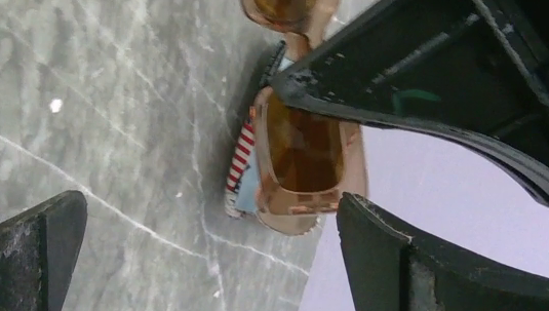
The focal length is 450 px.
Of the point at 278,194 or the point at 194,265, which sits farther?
the point at 194,265

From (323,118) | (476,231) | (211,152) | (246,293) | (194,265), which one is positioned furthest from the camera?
(476,231)

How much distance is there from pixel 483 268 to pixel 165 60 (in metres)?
0.23

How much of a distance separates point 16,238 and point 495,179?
0.58 metres

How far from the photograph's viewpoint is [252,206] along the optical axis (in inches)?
14.86

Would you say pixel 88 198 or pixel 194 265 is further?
pixel 194 265

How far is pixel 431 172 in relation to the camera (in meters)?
0.61

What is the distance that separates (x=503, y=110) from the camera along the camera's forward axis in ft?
0.54

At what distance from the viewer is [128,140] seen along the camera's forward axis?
26.7 centimetres

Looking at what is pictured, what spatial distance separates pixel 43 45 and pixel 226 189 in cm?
18.4

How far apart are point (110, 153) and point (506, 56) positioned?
8.01 inches

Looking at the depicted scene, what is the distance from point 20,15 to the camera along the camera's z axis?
18.6 centimetres

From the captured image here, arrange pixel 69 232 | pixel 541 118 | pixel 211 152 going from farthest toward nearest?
1. pixel 211 152
2. pixel 541 118
3. pixel 69 232

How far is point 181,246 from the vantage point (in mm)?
348

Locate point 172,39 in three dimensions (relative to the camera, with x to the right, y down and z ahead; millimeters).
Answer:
(-65, -73, 276)

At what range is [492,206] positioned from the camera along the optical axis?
0.57 meters

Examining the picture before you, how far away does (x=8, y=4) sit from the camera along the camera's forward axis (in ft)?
0.59

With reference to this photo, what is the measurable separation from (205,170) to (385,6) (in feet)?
0.71

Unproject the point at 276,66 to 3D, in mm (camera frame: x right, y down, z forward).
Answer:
(1, -71, 357)

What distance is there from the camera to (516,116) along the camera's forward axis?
0.16m

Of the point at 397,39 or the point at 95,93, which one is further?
the point at 95,93

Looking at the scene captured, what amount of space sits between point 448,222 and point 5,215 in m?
0.52

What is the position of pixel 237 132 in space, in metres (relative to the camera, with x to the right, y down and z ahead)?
(-0.032, -0.019, 0.376)
